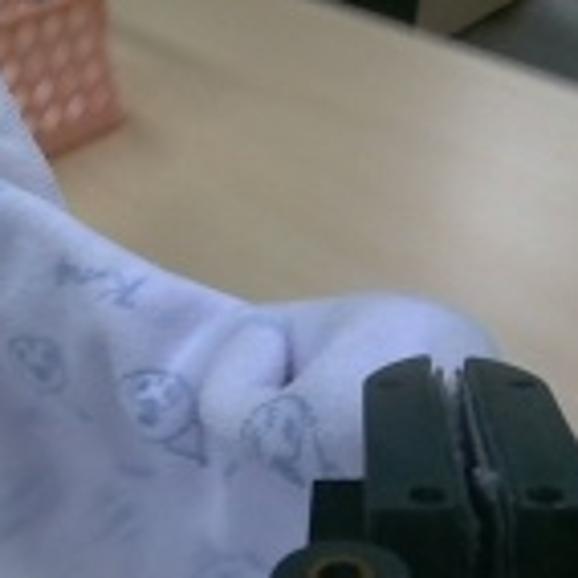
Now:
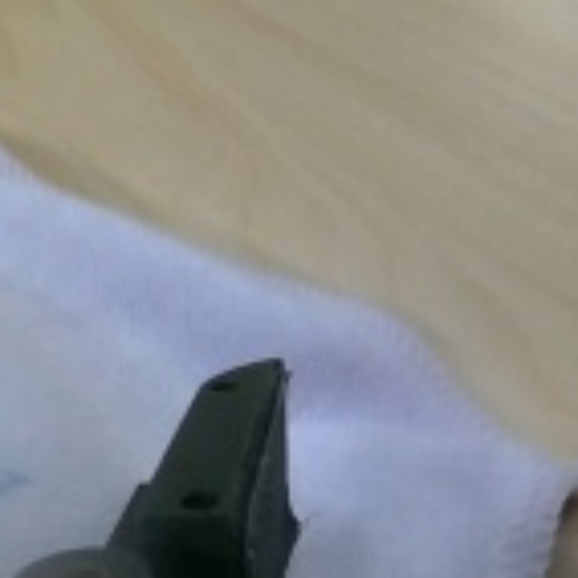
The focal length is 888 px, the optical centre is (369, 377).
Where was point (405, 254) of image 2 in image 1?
out of view
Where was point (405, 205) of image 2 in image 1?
out of view
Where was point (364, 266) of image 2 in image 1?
out of view
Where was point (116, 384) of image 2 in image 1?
out of view
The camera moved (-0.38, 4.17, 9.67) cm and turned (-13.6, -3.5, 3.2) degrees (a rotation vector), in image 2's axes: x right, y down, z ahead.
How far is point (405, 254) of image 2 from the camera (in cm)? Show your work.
Same point in image 1: out of view, so can't triangulate
Depth ≈ 18.3 cm
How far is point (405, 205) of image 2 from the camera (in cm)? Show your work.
Same point in image 1: out of view, so can't triangulate
Depth ≈ 19.0 cm
